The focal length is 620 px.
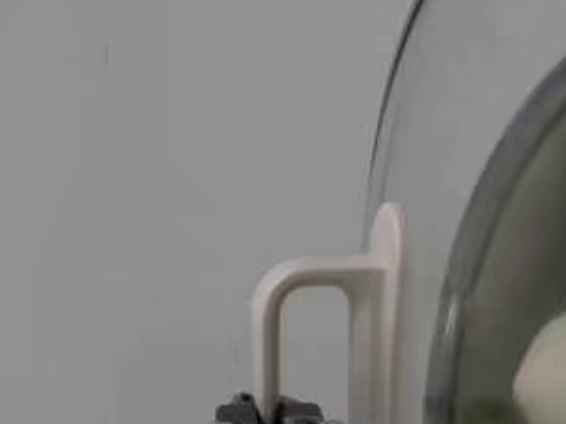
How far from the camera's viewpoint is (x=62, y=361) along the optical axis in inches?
19.36

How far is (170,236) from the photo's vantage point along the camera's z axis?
0.503 metres

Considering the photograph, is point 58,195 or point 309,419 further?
point 58,195

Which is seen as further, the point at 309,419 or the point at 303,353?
the point at 303,353

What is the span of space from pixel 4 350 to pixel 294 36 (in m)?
0.351

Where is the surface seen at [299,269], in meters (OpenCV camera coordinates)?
(0.006, 0.022, 0.236)

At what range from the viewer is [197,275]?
506 mm

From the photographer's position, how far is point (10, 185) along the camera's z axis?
0.488 m

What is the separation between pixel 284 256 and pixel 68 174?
190 mm

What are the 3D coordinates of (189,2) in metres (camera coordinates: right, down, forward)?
(-0.077, -0.167, 0.507)

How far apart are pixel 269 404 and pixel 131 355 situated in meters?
0.299

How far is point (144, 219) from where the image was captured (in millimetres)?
501

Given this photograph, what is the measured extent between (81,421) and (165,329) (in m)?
0.106

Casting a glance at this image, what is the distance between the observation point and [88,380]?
1.623 ft

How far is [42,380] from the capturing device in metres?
0.490

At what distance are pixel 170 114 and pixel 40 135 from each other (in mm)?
107

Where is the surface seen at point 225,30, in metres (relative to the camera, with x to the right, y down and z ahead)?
(-0.048, -0.145, 0.510)

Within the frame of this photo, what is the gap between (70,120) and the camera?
0.494 m

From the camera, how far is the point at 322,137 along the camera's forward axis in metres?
0.517

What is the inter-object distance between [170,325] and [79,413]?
0.108 meters
